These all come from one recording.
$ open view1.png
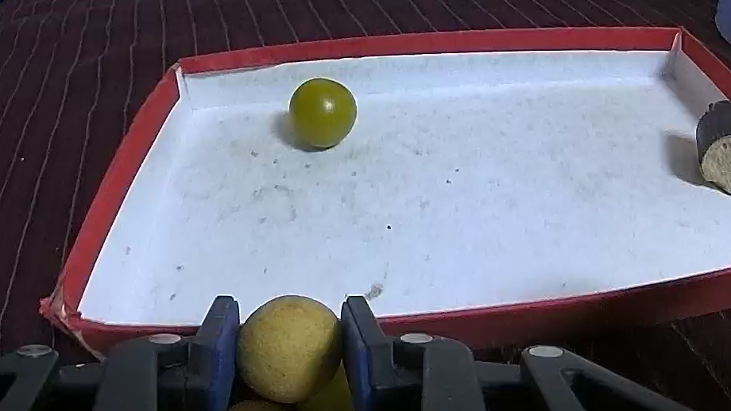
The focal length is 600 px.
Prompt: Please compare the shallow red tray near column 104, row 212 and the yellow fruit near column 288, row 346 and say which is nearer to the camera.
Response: the yellow fruit

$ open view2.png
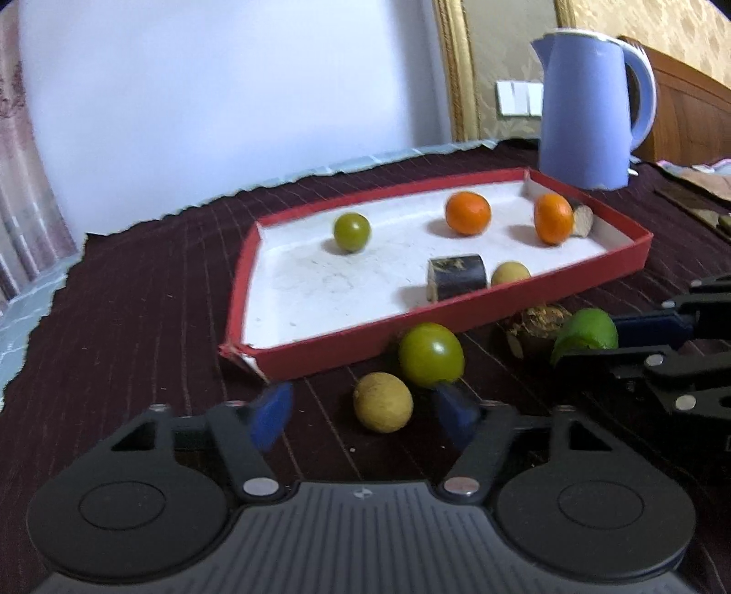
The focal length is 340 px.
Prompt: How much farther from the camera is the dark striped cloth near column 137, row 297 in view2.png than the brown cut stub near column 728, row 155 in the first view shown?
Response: 8.7 centimeters

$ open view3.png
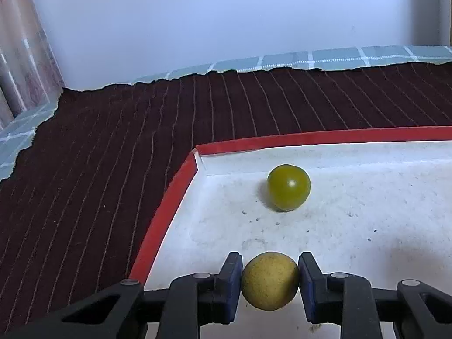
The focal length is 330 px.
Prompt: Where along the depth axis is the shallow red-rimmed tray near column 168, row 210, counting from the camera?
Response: about 23.5 centimeters

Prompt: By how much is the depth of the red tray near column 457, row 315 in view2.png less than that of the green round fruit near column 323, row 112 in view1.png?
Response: 10.7 centimeters

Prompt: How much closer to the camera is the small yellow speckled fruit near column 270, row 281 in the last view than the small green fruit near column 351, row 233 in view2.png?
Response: 15.9 centimeters

